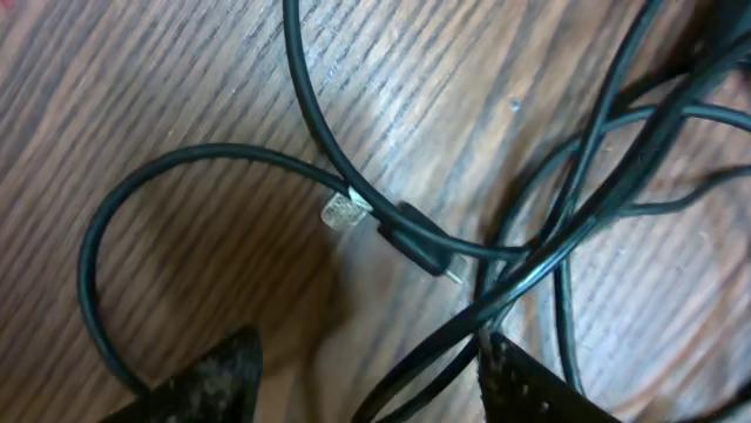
> The gripper must shift which way to line up with the black plug at pixel <418, 240>, left or right?
A: right B: left
A
> Figure out if the end effector must move up or down in its own image frame to point at the black plug at pixel <418, 240>.
A: down B: up
B
